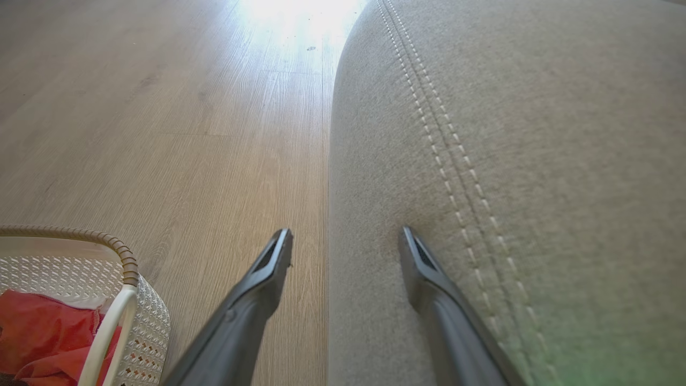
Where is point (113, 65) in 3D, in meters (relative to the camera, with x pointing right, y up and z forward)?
(-0.645, 0.355, 0.721)

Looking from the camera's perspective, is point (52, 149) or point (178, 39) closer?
point (52, 149)

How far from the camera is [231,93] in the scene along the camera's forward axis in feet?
2.151

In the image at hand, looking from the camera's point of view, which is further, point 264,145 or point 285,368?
point 264,145

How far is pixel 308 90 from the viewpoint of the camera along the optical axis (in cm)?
67.9

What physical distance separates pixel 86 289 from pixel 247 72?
607mm

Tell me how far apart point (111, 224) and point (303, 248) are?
1.055 ft

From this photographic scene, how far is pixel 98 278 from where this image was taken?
276mm

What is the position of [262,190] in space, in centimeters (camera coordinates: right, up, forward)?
(-14.5, 0.2, 48.3)

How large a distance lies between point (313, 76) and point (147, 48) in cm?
53.6

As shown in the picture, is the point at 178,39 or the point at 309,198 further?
the point at 178,39

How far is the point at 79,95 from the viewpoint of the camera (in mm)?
635

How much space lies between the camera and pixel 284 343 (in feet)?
1.102

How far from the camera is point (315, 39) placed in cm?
84.4

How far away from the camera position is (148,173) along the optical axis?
492 mm

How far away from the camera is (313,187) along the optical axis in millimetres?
490

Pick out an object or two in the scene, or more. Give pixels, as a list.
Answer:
- seat [536,161]

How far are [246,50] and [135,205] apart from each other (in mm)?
562
